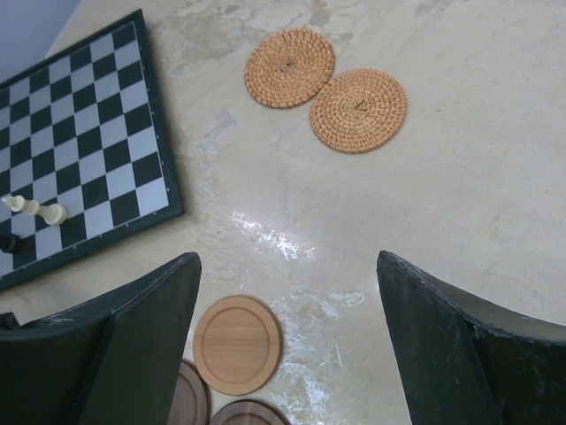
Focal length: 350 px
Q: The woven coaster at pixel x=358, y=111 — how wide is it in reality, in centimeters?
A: 9.8 centimeters
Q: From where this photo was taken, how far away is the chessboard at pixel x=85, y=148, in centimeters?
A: 42.8 centimeters
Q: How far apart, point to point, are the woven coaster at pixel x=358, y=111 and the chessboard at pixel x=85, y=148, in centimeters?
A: 33.3 centimeters
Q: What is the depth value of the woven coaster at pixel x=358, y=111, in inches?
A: 14.3 inches
